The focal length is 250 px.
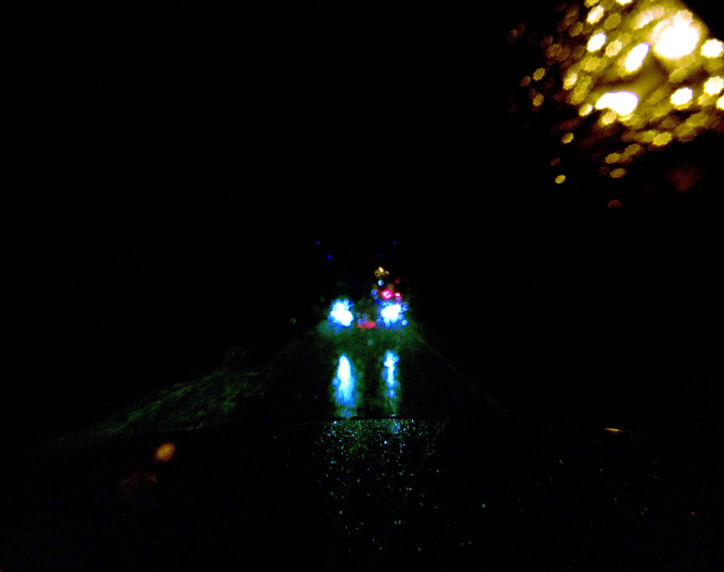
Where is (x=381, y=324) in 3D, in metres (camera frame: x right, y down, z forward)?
(0.57, 1.11, 7.91)

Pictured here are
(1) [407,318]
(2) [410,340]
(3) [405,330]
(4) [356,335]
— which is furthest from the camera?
(1) [407,318]

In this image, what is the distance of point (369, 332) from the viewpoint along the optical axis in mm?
7484

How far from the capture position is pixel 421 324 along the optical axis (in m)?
11.5

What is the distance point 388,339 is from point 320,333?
306 centimetres

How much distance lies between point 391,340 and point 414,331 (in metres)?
1.76

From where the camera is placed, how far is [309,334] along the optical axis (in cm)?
937

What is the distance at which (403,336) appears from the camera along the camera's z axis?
8.71 m

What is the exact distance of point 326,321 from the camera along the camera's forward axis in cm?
1291

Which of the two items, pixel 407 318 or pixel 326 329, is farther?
pixel 407 318

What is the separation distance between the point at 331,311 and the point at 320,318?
12.3 ft

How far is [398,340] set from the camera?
810 cm

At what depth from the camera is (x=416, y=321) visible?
12515 mm

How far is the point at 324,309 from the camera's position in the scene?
1884 cm

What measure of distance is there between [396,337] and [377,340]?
0.82 metres

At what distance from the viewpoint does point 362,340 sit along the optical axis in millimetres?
7854

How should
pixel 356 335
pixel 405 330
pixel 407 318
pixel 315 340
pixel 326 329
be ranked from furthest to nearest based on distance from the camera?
pixel 407 318 > pixel 326 329 > pixel 405 330 > pixel 315 340 > pixel 356 335

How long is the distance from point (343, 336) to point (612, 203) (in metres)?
11.9

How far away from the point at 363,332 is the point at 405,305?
15.3m

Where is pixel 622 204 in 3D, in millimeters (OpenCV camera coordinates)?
(10358, -3392, 10177)

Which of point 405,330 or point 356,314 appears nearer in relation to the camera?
point 356,314

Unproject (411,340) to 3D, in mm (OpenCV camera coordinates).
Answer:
(1508, 1609, 7918)

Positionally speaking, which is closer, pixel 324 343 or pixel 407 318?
pixel 324 343
